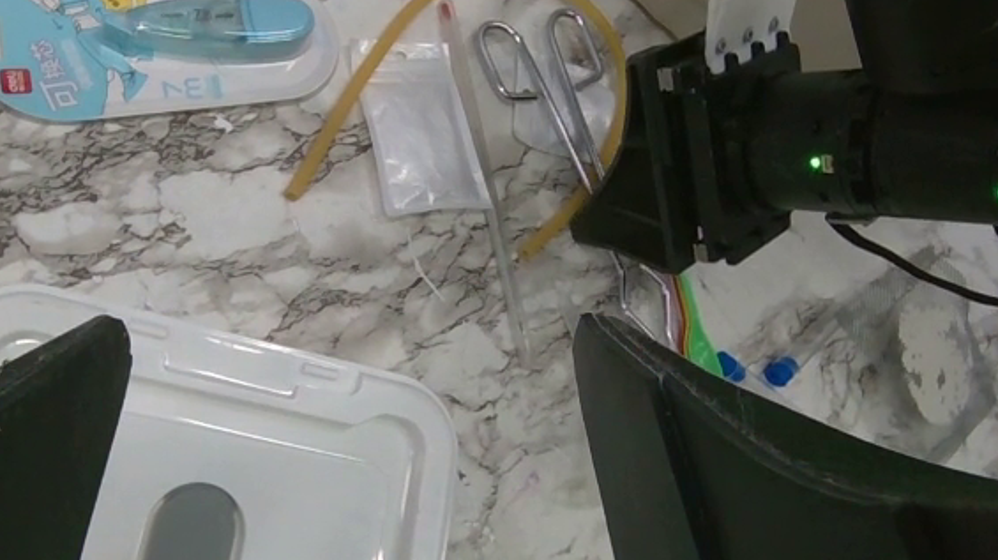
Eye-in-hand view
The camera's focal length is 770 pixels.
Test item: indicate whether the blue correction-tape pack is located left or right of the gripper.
left
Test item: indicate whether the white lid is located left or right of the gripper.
left
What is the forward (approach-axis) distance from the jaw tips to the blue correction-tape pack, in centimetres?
about 20.2 centimetres
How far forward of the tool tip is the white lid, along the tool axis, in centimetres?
about 2.6 centimetres
